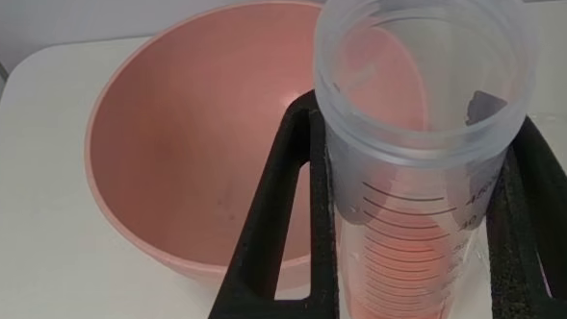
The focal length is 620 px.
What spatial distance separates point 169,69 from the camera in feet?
1.046

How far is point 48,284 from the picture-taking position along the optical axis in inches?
12.95

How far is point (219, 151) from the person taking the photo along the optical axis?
1.122ft

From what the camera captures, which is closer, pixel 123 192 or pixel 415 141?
pixel 415 141

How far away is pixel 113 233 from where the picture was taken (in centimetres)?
34.2

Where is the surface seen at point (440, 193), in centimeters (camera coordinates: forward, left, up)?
(10.2, -2.6, -0.6)

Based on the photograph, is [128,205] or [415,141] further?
[128,205]

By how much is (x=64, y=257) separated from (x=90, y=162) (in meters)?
0.090

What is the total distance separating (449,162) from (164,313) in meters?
0.244

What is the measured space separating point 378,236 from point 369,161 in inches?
0.92

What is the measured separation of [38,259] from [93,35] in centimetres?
15.6

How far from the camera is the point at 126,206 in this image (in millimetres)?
281

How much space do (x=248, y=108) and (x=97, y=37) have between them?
0.454 ft

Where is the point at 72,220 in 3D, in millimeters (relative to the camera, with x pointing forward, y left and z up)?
(348, 111, -32)

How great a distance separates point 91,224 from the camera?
346 mm

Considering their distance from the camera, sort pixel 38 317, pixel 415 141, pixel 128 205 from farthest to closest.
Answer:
1. pixel 38 317
2. pixel 128 205
3. pixel 415 141

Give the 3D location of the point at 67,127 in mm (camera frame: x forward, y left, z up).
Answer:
(385, 127, 20)

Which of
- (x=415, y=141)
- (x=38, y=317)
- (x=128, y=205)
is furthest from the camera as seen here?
(x=38, y=317)

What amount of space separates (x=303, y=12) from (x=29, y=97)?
194 millimetres

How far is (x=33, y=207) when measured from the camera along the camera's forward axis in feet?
1.169

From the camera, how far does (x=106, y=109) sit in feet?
0.953

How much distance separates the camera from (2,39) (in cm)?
42.1

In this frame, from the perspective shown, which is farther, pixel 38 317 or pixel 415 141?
pixel 38 317
